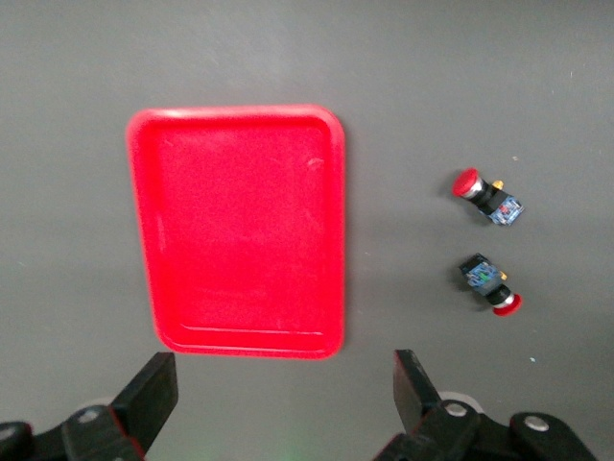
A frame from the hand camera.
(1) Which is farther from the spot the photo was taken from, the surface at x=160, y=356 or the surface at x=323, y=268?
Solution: The surface at x=323, y=268, by depth.
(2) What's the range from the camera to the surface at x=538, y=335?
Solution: The camera is 49.7 cm from the surface at x=538, y=335.
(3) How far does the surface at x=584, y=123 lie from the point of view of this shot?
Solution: Close to 42.2 cm.
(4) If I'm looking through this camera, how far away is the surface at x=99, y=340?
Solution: 57.4 cm, roughly.
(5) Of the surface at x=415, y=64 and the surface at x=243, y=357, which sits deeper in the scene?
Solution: The farther one is the surface at x=243, y=357.
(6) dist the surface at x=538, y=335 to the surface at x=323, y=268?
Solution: Around 30.3 cm.
